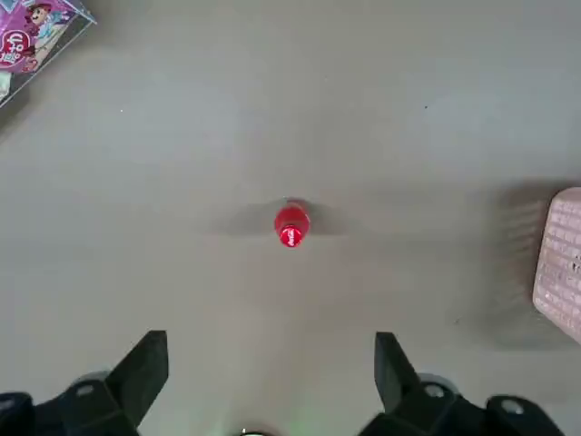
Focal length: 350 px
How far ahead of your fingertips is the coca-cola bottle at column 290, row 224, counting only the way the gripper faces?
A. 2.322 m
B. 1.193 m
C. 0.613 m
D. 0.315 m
D
